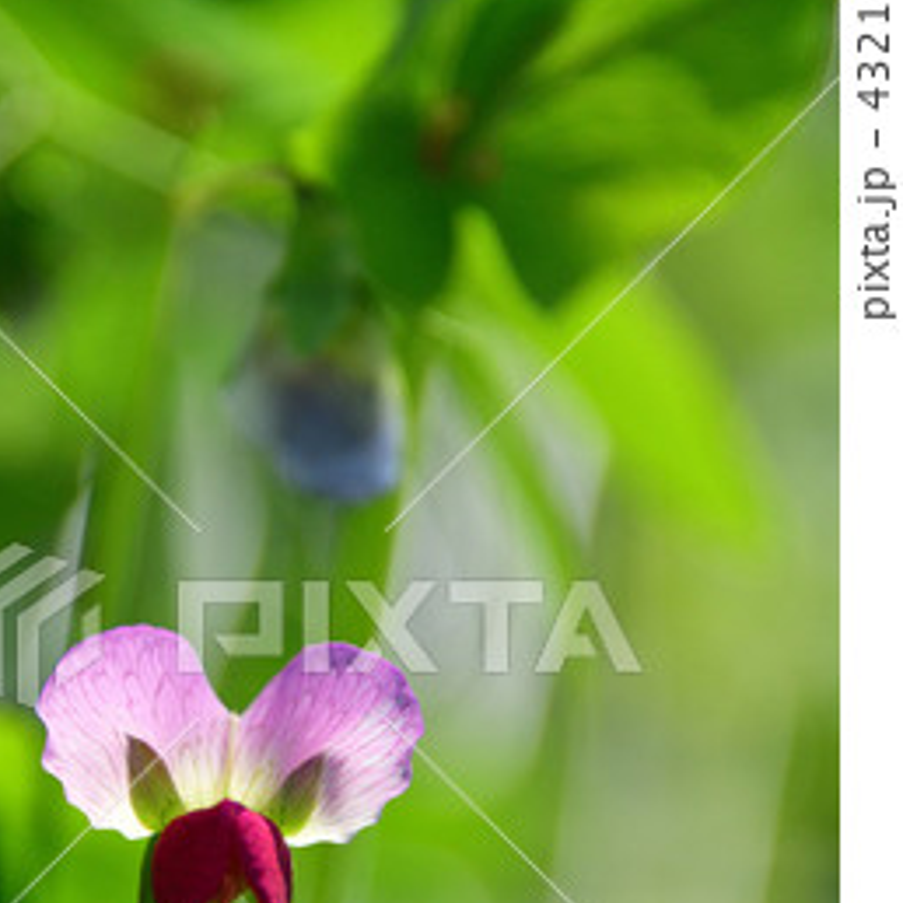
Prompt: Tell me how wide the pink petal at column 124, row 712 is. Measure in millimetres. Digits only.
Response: 13

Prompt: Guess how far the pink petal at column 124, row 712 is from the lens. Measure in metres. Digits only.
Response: 0.254

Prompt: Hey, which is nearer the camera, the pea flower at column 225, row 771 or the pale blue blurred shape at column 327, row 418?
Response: pea flower

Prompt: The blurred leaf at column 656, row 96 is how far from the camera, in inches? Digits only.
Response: 13.1

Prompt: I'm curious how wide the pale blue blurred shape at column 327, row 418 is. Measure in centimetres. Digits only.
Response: 1.7

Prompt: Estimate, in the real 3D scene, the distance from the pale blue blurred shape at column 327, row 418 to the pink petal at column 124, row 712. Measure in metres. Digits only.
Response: 0.065

